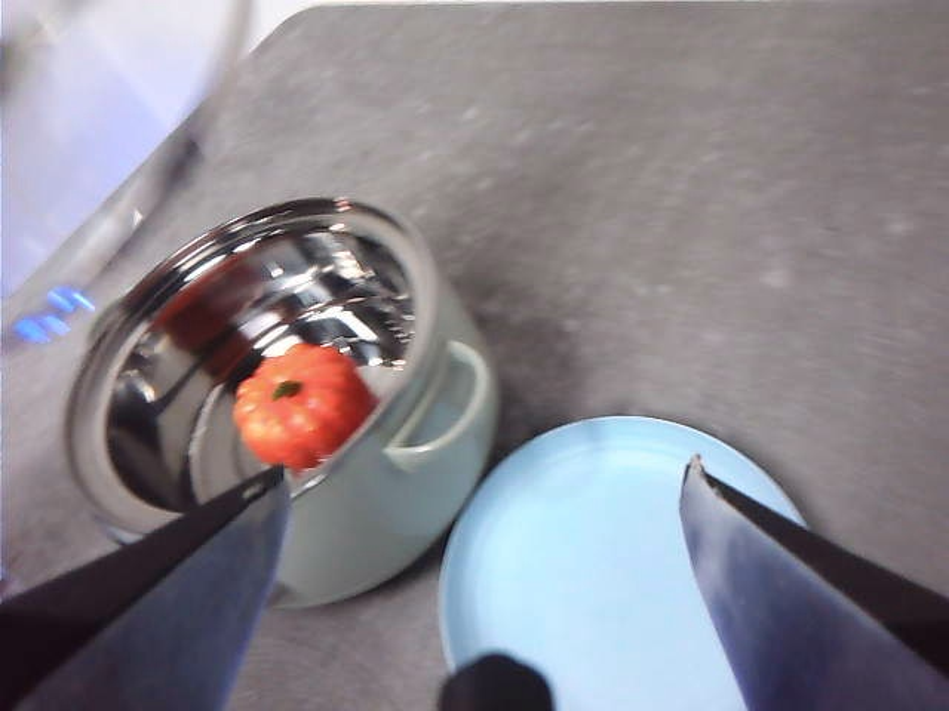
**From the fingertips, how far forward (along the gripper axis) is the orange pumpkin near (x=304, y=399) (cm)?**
About 23.6 centimetres along the axis.

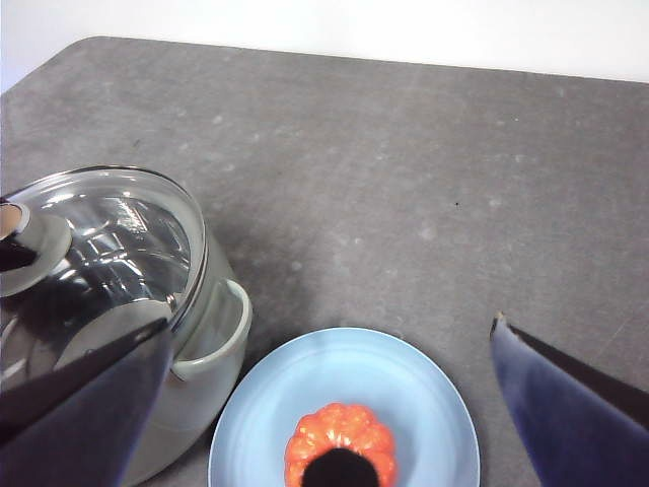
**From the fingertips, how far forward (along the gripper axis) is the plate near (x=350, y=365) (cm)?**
About 21.9 centimetres along the axis.

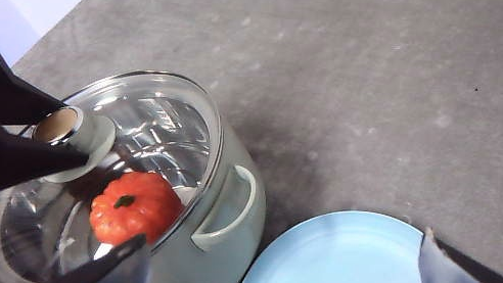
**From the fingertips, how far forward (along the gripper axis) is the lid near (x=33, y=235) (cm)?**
About 27.1 centimetres along the axis.

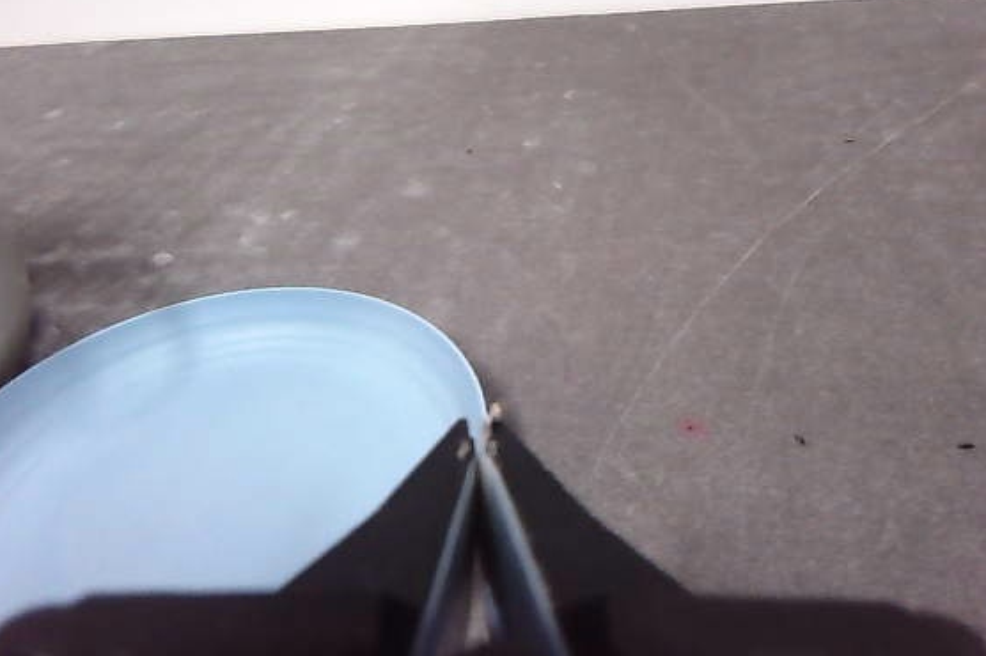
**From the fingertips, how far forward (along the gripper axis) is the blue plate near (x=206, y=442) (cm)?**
About 15.0 centimetres along the axis.

